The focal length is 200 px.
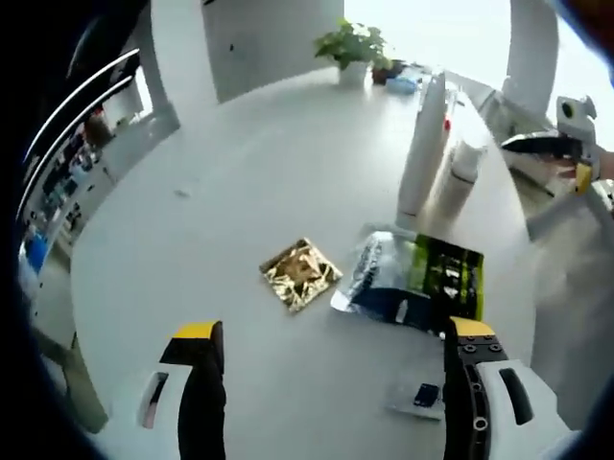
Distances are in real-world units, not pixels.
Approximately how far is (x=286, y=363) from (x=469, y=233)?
265 mm

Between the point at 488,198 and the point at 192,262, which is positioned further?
the point at 488,198

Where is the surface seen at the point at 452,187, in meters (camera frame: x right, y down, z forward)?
(0.129, -0.050, 0.176)

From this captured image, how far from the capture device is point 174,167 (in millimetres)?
393

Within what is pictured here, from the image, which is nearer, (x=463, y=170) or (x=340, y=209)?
(x=463, y=170)

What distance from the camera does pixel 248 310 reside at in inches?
7.26

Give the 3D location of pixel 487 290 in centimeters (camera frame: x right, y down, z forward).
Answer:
(18.6, 6.4, 17.4)

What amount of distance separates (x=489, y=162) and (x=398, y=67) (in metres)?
0.686

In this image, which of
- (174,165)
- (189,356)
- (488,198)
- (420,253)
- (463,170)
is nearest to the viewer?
(189,356)

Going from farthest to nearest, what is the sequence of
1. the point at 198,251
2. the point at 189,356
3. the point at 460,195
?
the point at 198,251 > the point at 460,195 > the point at 189,356

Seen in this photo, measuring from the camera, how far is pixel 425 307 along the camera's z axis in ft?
0.557

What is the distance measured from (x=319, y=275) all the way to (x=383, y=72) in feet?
3.250

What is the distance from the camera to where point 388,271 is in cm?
19.7

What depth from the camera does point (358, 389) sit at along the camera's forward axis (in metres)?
0.135

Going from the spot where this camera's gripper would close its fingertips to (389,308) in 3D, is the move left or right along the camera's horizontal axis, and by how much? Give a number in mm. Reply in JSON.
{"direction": "right", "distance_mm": 61}

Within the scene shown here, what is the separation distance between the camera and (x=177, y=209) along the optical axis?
287 millimetres

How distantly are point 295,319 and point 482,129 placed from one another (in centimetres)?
74.8

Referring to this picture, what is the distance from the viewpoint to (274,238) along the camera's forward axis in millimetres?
237

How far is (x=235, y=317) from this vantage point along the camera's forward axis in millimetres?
180

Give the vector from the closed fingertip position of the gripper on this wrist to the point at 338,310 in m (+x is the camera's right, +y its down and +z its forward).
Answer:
(0.013, 0.018, 0.054)

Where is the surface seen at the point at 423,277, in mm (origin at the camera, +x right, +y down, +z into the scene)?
(99, 43, 188)

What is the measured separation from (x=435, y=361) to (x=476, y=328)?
0.094m

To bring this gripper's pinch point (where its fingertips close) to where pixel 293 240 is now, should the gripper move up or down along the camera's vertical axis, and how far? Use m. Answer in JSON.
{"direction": "up", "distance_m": 0.045}

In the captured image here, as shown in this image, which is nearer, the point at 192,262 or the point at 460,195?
the point at 460,195

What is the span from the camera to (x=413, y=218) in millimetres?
207

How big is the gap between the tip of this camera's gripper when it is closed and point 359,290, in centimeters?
7.3

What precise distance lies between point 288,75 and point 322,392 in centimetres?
283.1
